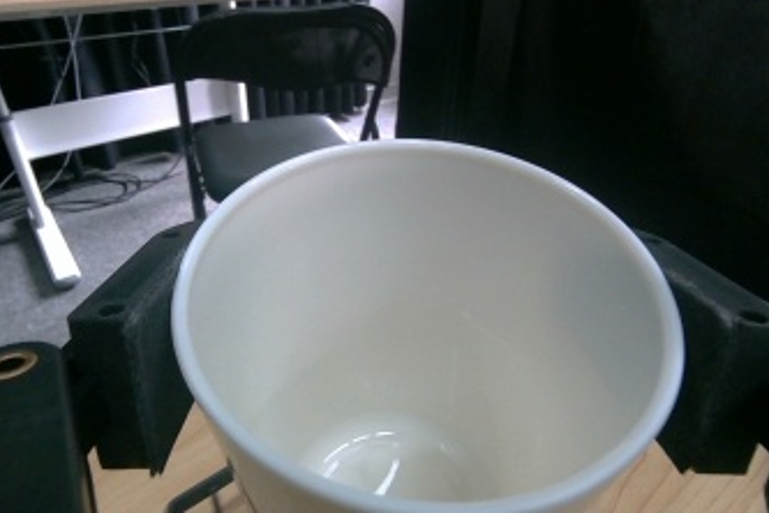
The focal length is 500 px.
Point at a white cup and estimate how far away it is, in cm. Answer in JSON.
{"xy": [428, 331], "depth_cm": 11.2}
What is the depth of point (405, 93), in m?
1.67
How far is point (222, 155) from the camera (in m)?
1.14
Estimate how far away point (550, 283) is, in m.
0.09
